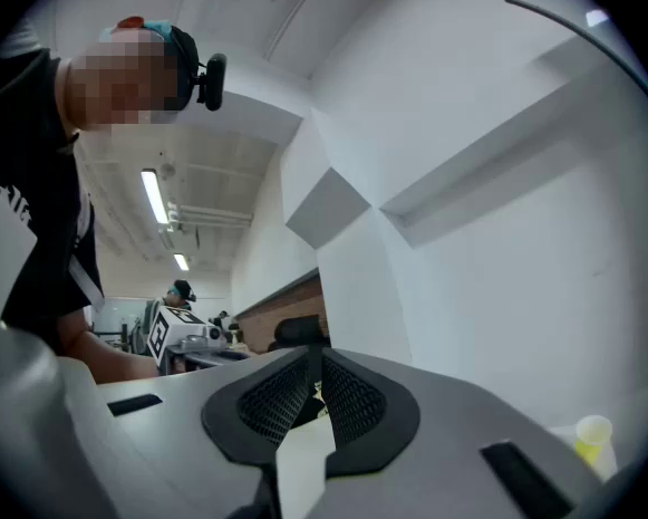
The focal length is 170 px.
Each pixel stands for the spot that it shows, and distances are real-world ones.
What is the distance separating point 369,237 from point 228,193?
2490mm

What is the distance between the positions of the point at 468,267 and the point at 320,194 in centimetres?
57.2

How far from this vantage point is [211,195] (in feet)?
7.142

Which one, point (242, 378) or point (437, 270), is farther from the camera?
point (437, 270)

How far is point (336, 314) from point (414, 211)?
53.2 centimetres

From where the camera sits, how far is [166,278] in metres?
3.306

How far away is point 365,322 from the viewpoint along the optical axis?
57.1 cm

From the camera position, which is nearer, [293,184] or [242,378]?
[242,378]

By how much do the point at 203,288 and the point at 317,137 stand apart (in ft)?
15.262

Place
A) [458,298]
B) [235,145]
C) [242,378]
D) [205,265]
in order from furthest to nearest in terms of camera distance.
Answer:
[205,265], [235,145], [458,298], [242,378]

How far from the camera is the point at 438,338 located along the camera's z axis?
0.496m

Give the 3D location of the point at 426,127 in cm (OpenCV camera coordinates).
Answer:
(32.9, -41.8, 41.1)

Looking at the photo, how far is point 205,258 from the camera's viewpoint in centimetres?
363.0

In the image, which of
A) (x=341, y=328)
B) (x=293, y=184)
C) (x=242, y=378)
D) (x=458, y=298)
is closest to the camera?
(x=242, y=378)

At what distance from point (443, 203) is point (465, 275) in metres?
0.255

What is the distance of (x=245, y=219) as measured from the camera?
2.439 metres

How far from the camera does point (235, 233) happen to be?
10.143 feet

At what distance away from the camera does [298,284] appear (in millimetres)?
1388

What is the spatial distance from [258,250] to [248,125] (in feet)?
4.906

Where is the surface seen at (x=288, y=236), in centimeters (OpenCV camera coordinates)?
(-28.2, -18.7, 129.7)

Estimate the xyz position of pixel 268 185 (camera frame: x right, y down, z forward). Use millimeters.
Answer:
(-664, -895, 1864)

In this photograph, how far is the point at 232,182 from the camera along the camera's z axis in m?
2.068

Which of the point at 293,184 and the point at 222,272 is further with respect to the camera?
the point at 222,272
